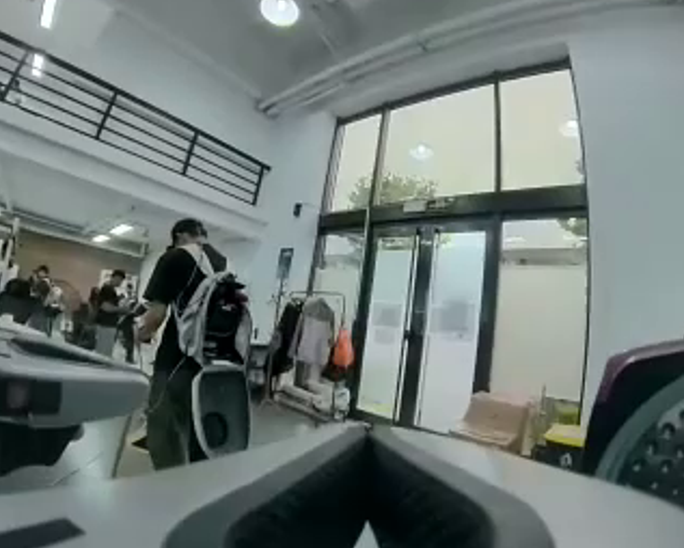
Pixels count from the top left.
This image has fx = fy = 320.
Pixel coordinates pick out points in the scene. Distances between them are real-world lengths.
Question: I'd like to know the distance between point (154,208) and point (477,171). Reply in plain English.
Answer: From point (154,208) to point (477,171) it is 4.27 metres.

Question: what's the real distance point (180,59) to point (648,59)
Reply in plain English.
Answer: The direct distance between point (180,59) and point (648,59) works out to 5.98 metres.

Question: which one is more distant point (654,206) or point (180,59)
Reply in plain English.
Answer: Between point (654,206) and point (180,59), the one lying at greater depth is point (180,59).

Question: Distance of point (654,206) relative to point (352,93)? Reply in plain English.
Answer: The distance separating point (352,93) and point (654,206) is roughly 4.12 metres.

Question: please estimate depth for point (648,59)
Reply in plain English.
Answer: As far as I can tell, point (648,59) is 2.03 metres from the camera.

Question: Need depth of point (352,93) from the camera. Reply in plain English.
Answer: The depth at point (352,93) is 4.50 metres.

